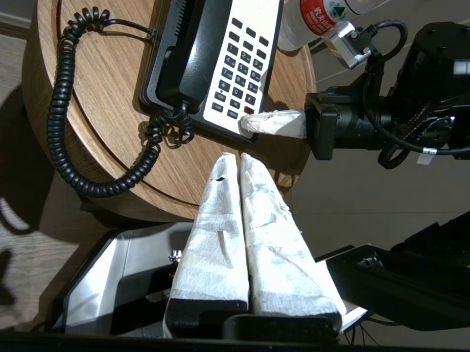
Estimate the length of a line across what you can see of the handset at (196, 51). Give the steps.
Physical size ≈ 4.3 cm
Opposite edges: (178, 45), (217, 58)
Apparent size = √((217 − 178)² + (58 − 45)²) = 41 px
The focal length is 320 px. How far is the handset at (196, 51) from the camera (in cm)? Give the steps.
Depth = focal length × physical size / apparent size = 320 × 4.3 / 41 = 33.6 cm
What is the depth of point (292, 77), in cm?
53.2
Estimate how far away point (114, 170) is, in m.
0.323
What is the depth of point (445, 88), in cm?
27.8
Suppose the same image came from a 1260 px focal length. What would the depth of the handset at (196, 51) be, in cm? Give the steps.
Depth = focal length × physical size / apparent size = 1260 × 4.3 / 41 = 132.1 cm
